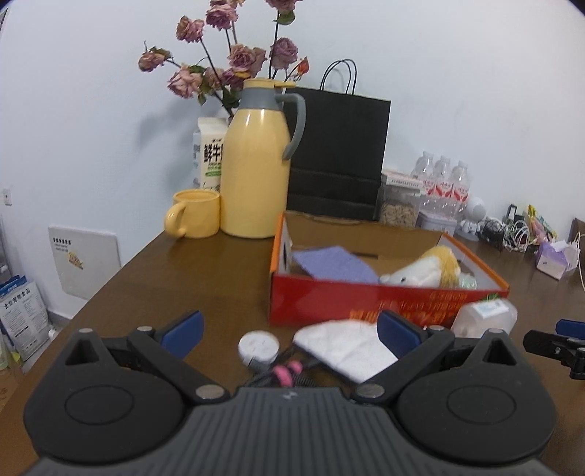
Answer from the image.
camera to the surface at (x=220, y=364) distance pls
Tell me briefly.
The surface at (x=220, y=364) is at a depth of 24.2 cm.
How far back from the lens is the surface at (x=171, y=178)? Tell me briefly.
In this image, the depth of the surface at (x=171, y=178) is roughly 75.1 cm.
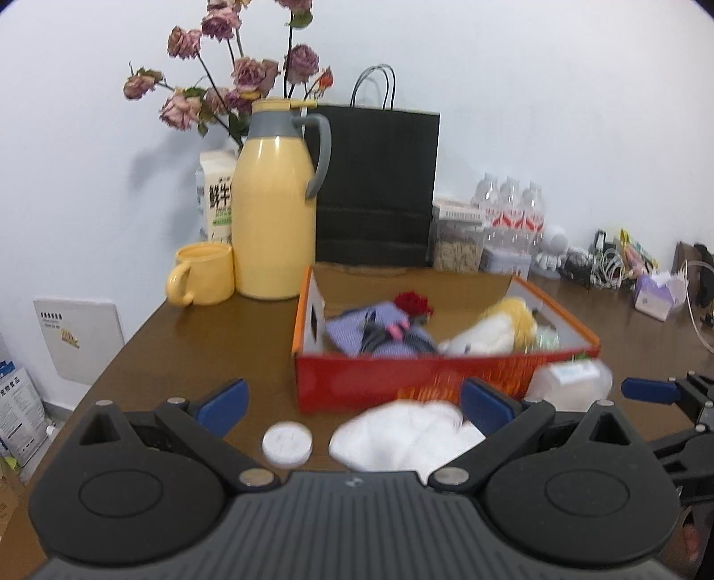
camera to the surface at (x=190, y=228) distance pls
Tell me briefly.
The surface at (x=190, y=228) is at a depth of 71.3 cm.
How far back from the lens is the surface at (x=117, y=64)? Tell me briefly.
In this image, the depth of the surface at (x=117, y=64) is roughly 51.8 cm.
